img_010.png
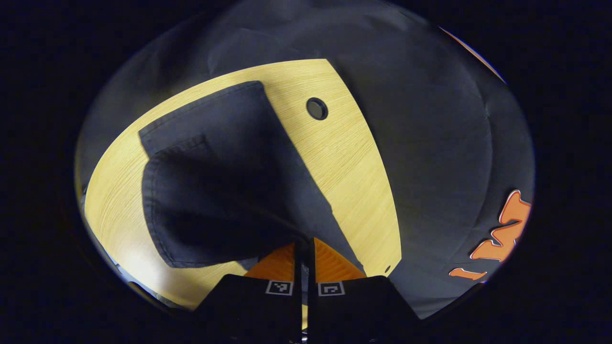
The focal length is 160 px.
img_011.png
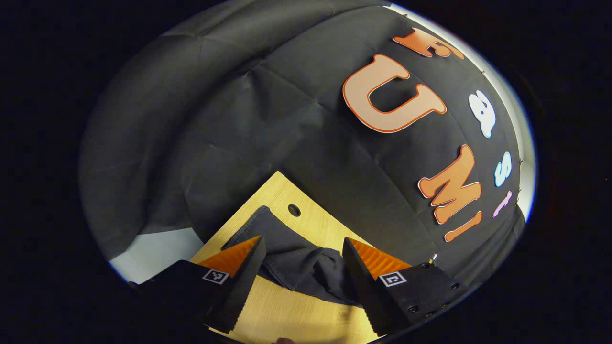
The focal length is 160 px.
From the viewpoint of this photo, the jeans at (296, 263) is 32.5 cm away.
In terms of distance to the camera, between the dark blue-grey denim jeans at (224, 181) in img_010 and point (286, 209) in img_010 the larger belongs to point (286, 209) in img_010.
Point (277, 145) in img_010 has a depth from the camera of 25.7 cm.
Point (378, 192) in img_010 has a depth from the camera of 45.5 cm.
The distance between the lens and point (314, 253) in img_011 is 37.2 cm.
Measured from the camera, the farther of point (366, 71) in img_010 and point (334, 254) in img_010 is point (366, 71) in img_010.
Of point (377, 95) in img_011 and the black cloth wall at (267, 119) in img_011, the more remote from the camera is the black cloth wall at (267, 119) in img_011.
